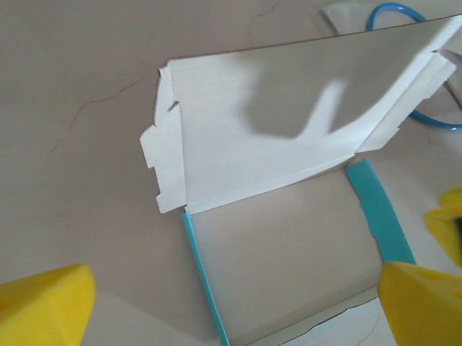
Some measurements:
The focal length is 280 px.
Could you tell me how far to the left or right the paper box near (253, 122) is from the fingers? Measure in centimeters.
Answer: right by 1.2 cm
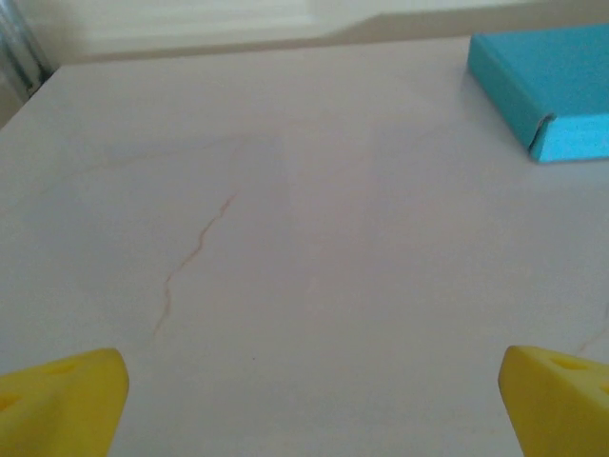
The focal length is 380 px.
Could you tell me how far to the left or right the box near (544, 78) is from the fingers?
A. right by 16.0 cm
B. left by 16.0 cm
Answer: A. right by 16.0 cm
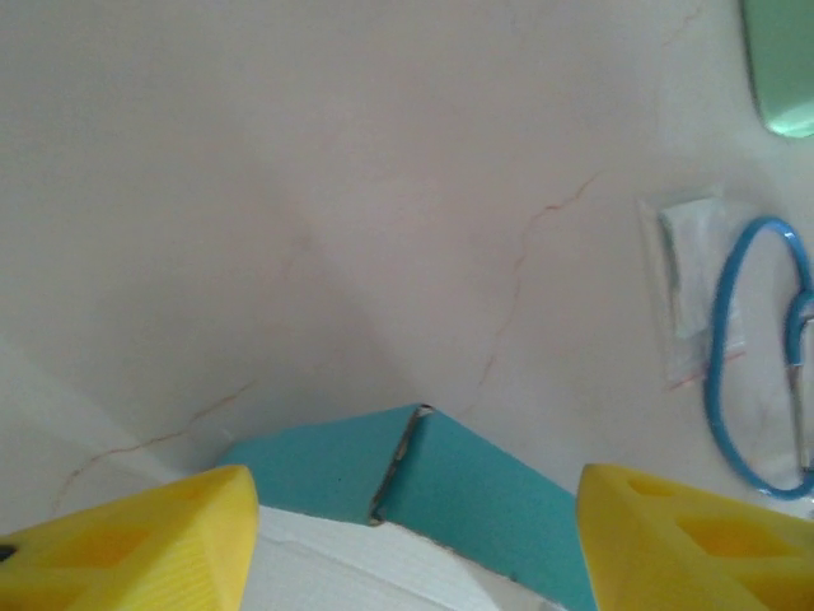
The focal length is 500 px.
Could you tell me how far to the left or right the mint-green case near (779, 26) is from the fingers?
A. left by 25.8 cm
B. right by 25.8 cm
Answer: B. right by 25.8 cm
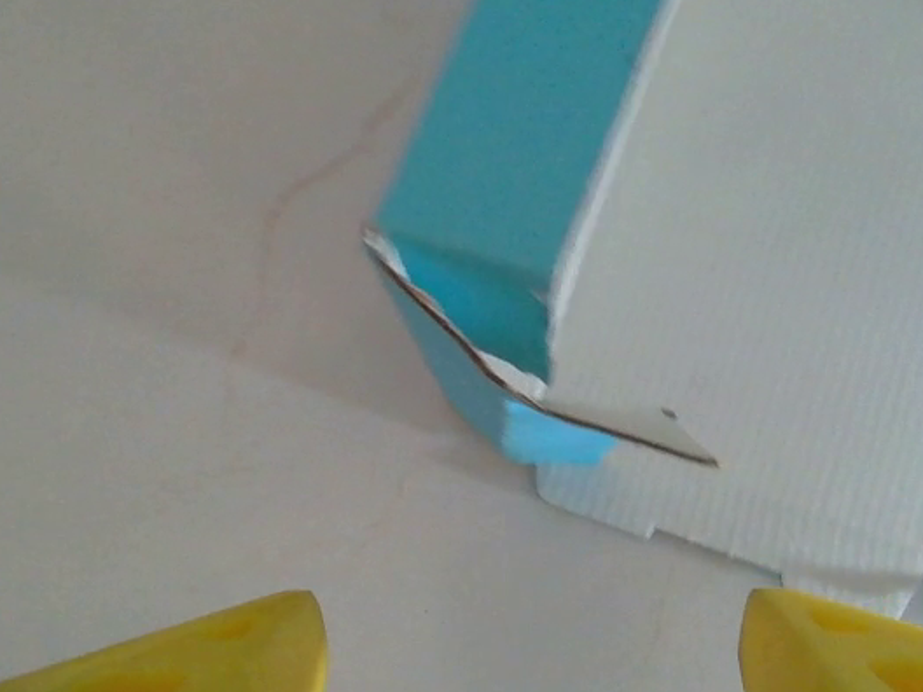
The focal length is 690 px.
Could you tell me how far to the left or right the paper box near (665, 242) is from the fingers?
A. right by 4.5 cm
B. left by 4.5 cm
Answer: A. right by 4.5 cm
